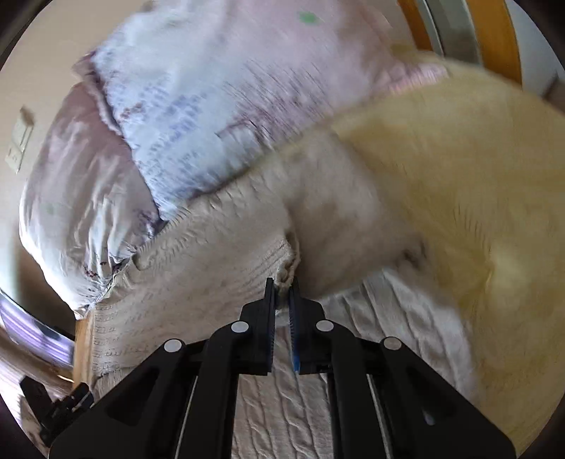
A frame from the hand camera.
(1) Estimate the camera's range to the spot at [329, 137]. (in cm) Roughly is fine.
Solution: 20 centimeters
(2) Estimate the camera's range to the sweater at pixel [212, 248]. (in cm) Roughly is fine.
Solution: 20 centimeters
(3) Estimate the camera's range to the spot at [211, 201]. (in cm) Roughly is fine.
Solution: 25 centimeters
